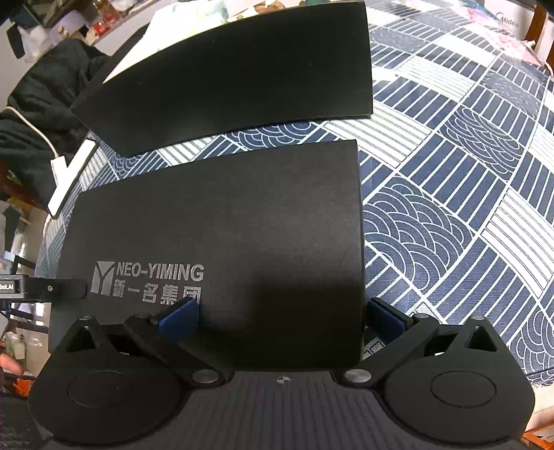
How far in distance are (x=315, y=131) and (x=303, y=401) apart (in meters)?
0.223

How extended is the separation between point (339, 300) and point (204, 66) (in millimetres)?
197

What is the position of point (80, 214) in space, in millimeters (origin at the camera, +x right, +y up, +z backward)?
(-216, 26, -213)

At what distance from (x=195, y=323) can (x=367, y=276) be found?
0.115 metres

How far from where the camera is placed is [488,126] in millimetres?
178

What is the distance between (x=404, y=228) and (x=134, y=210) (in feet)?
0.683

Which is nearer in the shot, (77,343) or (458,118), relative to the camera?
(77,343)

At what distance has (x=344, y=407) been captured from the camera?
44 millimetres

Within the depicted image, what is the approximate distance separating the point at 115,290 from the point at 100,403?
6.09 inches

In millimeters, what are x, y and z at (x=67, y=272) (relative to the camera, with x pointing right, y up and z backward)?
(-216, -34, -192)

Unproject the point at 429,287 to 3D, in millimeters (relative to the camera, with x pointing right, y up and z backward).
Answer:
(100, -34, -156)

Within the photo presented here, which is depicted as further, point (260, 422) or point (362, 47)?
point (362, 47)

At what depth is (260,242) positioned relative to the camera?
144 millimetres

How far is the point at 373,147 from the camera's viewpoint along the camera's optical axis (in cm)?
20.4

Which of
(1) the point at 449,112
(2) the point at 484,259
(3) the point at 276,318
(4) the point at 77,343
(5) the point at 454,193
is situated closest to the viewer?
(4) the point at 77,343

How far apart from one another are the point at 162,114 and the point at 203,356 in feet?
0.744

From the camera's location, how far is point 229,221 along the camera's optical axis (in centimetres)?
15.4

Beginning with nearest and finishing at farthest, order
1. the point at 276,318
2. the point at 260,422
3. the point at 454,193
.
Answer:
the point at 260,422 → the point at 276,318 → the point at 454,193

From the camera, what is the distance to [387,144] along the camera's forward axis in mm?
201

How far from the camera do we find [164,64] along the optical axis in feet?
0.533

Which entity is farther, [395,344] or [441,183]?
[441,183]

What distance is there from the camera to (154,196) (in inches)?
7.15

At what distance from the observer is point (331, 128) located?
221 mm
